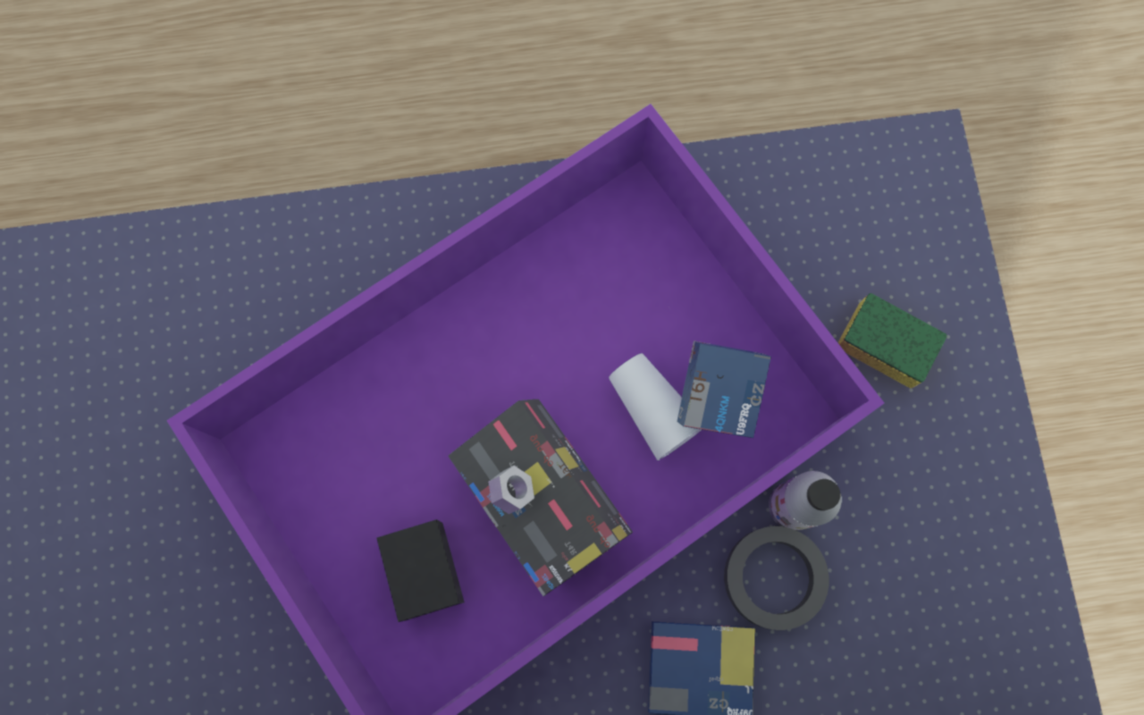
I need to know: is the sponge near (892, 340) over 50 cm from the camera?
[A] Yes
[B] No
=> A
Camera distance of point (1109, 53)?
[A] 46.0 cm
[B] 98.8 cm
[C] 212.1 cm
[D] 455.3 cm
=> C
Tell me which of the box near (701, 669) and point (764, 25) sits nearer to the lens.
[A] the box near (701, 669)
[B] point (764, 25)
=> A
